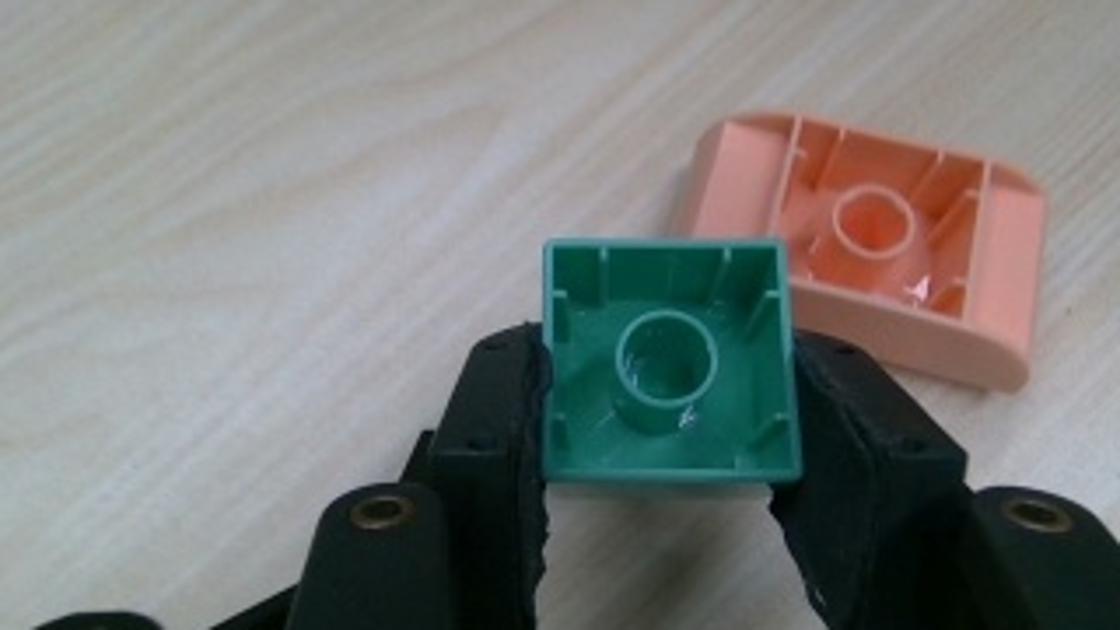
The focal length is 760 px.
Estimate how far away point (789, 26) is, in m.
0.16
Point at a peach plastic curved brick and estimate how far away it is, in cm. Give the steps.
Position in the image: (904, 222)
Edge pixels: (687, 199), (1037, 286)
Apparent size = sqrt((1037 - 687)**2 + (286 - 199)**2) = 361 px
Actual size ~ 5.8 cm
Depth = focal length * actual size / apparent size = 760 * 5.8 / 361 = 12.2 cm
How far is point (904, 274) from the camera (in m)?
0.12
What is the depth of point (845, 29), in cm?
16.1
